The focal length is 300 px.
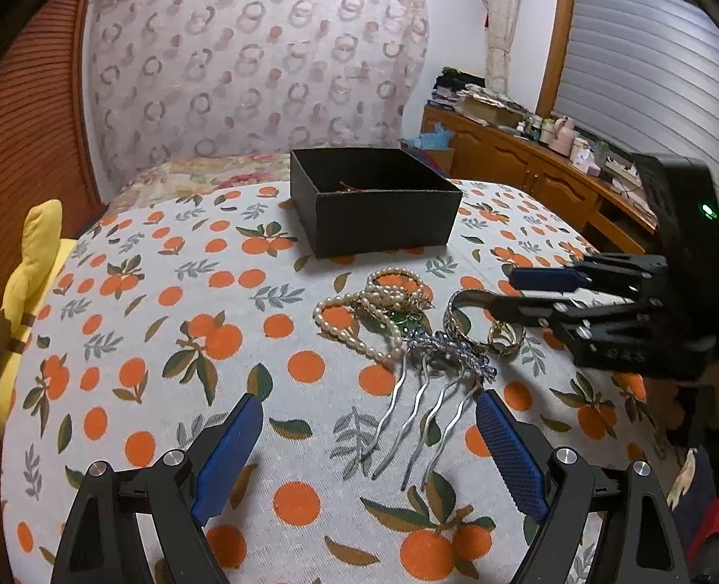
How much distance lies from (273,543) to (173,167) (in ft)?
4.617

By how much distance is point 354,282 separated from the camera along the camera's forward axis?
223mm

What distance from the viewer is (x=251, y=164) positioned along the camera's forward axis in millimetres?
1185

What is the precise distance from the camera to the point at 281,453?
124mm

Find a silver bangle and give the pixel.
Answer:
[456, 314]

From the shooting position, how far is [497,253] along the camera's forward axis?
28.3 centimetres

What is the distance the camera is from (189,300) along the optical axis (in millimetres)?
192

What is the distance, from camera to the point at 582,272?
17.1 cm

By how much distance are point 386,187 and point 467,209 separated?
10.8 centimetres

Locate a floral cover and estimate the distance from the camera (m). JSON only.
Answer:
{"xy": [200, 170], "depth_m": 1.100}

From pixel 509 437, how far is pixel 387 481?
0.224 feet

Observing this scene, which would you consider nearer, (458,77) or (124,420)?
(124,420)

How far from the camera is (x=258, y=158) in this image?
124.3cm

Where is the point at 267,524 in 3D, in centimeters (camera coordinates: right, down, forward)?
(-4.2, 10.0, 9.7)

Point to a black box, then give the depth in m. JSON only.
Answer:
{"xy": [378, 204], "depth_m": 0.222}

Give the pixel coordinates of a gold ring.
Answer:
(505, 336)

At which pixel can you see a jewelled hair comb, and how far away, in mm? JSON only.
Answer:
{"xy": [450, 345], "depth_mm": 169}

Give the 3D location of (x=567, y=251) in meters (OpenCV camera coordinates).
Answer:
(0.268, -0.058, 0.320)

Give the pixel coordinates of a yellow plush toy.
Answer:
(24, 275)

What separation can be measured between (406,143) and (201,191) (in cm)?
150.5

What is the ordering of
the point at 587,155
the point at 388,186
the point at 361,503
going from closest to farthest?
the point at 361,503, the point at 388,186, the point at 587,155

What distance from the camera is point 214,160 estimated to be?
1.186 metres

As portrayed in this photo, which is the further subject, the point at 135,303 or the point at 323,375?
the point at 135,303
